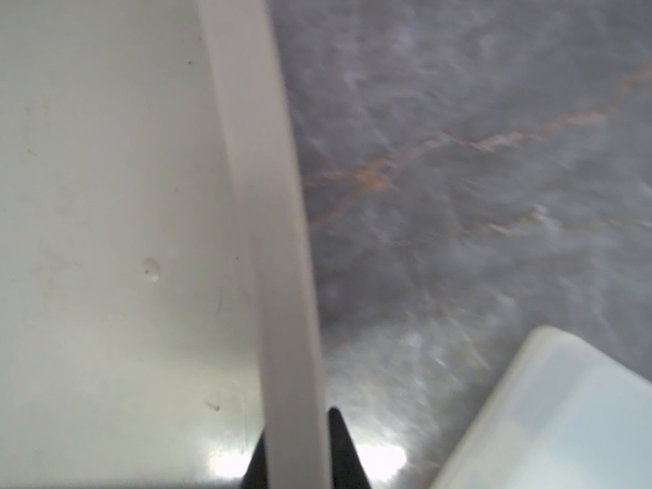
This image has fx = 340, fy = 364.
As for the surface at (267, 482) and the surface at (48, 245), the farther away is the surface at (48, 245).
Between the surface at (267, 482) and the surface at (590, 16), the distance is 14.8 centimetres.
The range from the camera to the surface at (25, 252) is 9.8 centimetres.
The camera's distance to the surface at (48, 252) comes out to 9.8 centimetres.
From the lens, the surface at (397, 91) is about 11.2 centimetres away.
The photo places the surface at (416, 31) at a depth of 11.0 centimetres.
Relative to the camera, the surface at (590, 16) sits at a depth of 10.9 centimetres.
